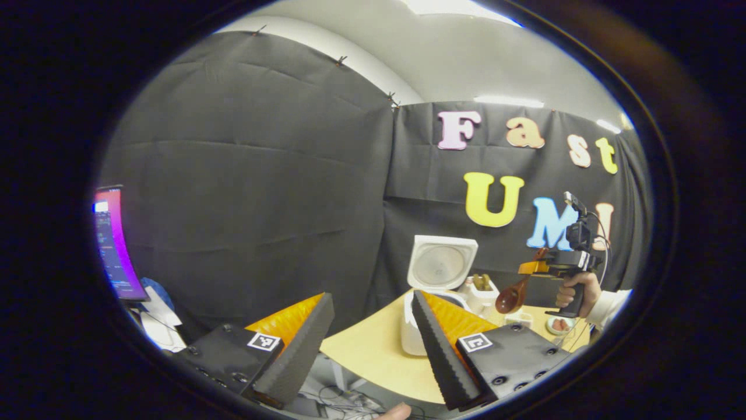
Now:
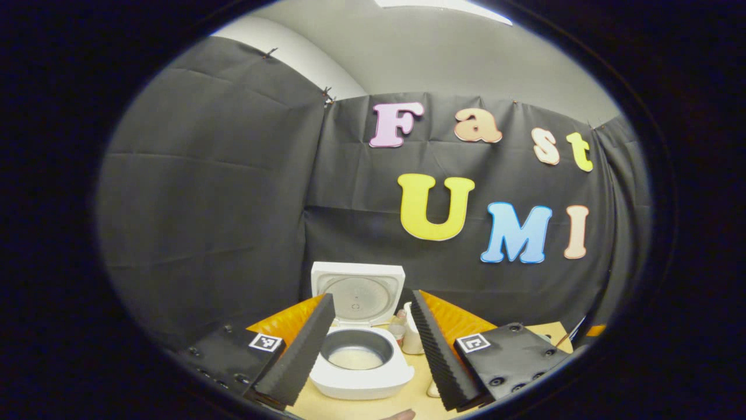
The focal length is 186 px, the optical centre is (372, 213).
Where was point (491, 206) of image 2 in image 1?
[536, 201]
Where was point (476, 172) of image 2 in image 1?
[525, 172]
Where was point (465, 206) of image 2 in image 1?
[516, 200]
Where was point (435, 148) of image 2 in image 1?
[492, 151]
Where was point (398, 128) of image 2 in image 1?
[461, 133]
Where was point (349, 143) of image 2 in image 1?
[420, 145]
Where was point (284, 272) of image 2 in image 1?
[364, 252]
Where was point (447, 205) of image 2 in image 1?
[502, 198]
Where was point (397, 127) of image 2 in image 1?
[461, 133]
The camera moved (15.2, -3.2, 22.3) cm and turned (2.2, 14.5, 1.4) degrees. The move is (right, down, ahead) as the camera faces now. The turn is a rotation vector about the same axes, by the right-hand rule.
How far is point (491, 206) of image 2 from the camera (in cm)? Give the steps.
In image 1: (536, 201)
Lens distortion: too large to triangulate
Depth ≈ 71.6 cm
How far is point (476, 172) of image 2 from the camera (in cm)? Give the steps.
In image 1: (525, 172)
Lens distortion: too large to triangulate
Depth ≈ 74.8 cm
